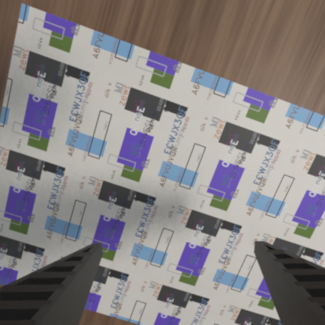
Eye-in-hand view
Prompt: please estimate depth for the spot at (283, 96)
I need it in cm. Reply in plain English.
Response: The spot at (283, 96) appears at a camera distance of 15.9 centimeters.

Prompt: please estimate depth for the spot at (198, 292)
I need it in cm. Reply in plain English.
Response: In camera coordinates, the spot at (198, 292) has a depth of 19.5 centimeters.

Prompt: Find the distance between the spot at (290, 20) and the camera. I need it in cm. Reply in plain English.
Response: From the lens, the spot at (290, 20) is about 14.8 centimeters away.

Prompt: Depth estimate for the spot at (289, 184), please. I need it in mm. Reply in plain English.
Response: The depth of the spot at (289, 184) is 171 millimeters.

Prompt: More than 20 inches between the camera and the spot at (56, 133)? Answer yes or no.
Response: no

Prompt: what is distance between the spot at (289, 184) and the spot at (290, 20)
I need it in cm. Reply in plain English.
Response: A string stretched from the spot at (289, 184) to the spot at (290, 20) would measure 11.0 centimeters.

